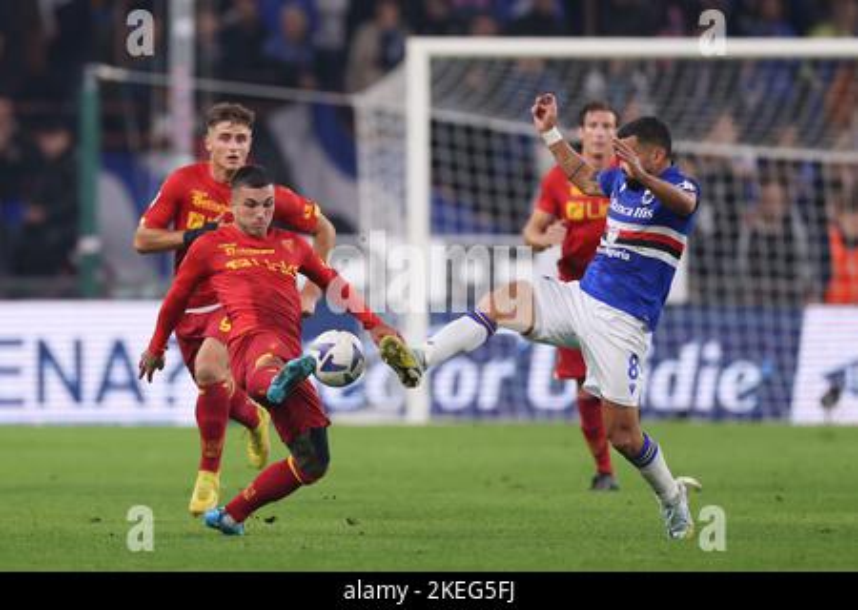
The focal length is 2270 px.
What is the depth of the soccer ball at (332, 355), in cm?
1043.8
